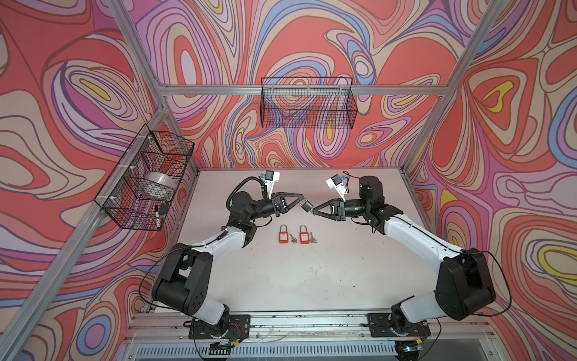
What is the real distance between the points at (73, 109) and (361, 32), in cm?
93.2
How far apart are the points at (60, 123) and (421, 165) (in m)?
1.387
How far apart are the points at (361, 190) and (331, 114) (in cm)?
51.7
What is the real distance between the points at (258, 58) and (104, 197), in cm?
71.2
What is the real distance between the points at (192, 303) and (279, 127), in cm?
86.0
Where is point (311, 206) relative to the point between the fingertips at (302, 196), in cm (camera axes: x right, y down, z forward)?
3.1, 3.1, 0.6
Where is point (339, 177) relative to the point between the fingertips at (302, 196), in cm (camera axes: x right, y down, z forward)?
12.3, -6.4, -0.9
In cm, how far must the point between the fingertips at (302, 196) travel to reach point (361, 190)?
19.0
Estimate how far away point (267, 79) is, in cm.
92.1
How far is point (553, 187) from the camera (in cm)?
56.7
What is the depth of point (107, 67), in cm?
68.1
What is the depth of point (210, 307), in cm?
58.1
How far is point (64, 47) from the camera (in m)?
0.548
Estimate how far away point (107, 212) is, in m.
0.626
